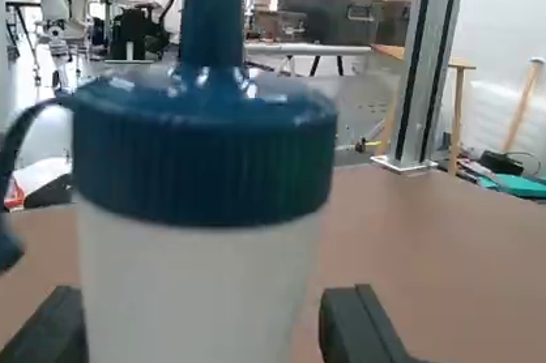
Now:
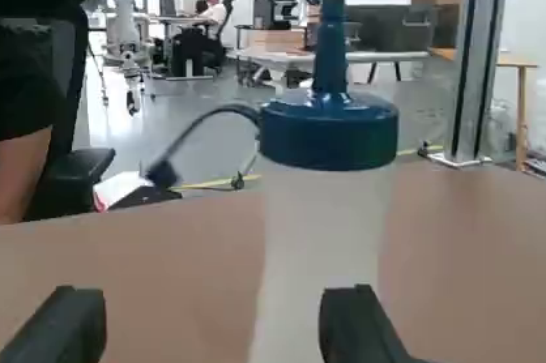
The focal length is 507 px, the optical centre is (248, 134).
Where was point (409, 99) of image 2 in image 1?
[350, 95]
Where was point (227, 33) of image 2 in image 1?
[171, 17]
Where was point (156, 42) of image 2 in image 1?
[95, 22]
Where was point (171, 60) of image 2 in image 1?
[111, 42]
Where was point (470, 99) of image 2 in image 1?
[418, 98]
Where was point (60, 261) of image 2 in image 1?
out of view
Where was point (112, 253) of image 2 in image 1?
out of view
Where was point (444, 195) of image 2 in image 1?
[387, 206]
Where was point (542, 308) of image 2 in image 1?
out of view
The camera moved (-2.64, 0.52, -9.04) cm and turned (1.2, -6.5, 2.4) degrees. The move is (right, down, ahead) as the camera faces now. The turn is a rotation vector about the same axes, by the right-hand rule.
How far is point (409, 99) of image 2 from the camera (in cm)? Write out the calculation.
In image 1: (350, 95)
Lens distortion: small
Without the rotation = (350, 95) rotated by (-1.2, 6.5, -2.4) degrees = (410, 99)
Shift in x = 410 - 409 = 1 px, too small to triangulate
Depth ~ 308.6 cm
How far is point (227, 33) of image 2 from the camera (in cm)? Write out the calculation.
In image 1: (171, 17)
Lens distortion: small
Without the rotation = (171, 17) rotated by (-1.2, 6.5, -2.4) degrees = (225, 31)
Shift in x = 225 - 227 = -2 px, too small to triangulate
Depth ~ 637.2 cm
